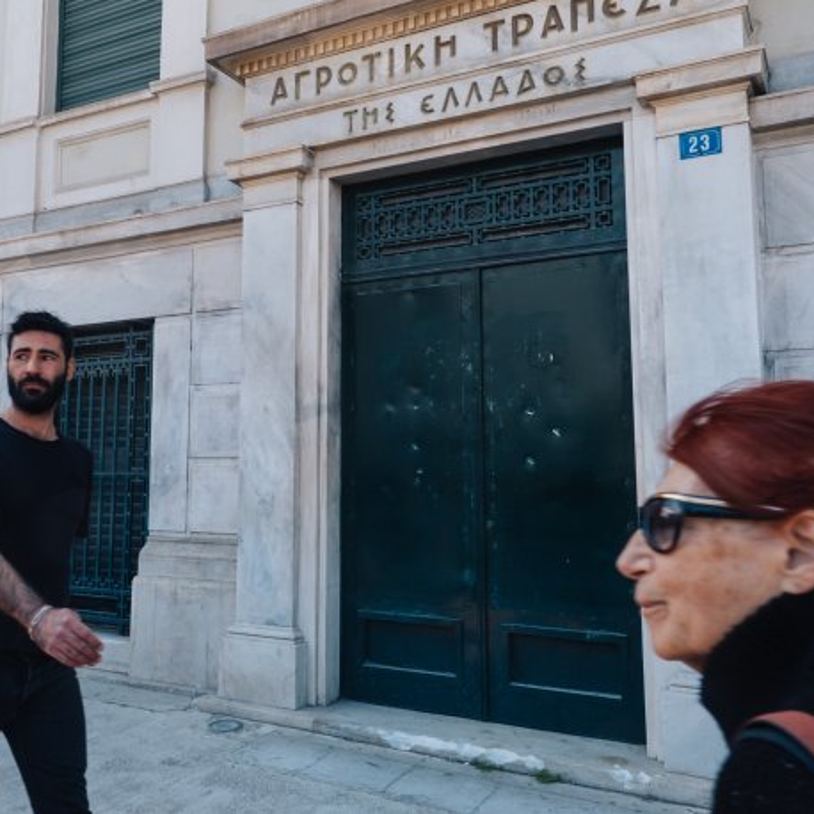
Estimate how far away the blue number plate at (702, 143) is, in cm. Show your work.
Edge pixels: (678, 147), (722, 140)
Real span ≈ 24.2 cm
Apparent span = √((722 − 678)² + (147 − 140)²) = 45 px
Focal length ≈ 870 px
Depth = focal length × real span ÷ apparent span = 870 × 24.2 ÷ 45 = 467.9 cm
